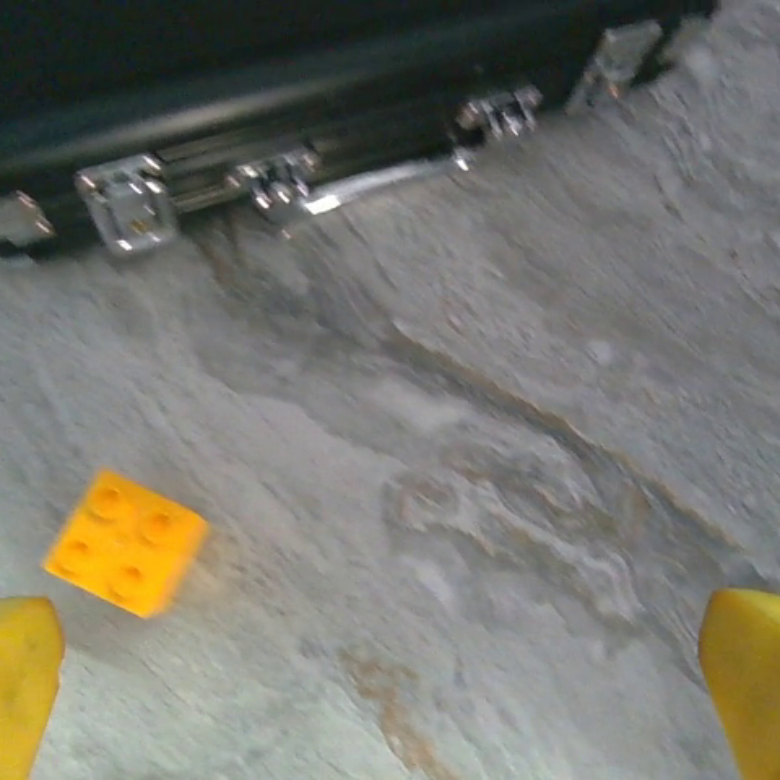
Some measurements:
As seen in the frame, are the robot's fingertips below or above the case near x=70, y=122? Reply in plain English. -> The robot's fingertips appear below the case near x=70, y=122 in the frame.
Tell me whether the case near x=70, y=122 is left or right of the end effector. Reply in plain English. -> Horizontally, the case near x=70, y=122 is offset from the gripper to the left.
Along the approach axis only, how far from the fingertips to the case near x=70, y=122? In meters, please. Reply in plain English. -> The gripper's remaining advance to be level with the case near x=70, y=122 is 0.129m.
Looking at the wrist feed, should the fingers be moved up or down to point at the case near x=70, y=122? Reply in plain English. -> For the fingers to point right at the case near x=70, y=122, the wrist-cam view says move up.
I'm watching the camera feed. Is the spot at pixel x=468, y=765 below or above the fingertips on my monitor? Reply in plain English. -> In the frame, the spot at pixel x=468, y=765 is below the fingertips.
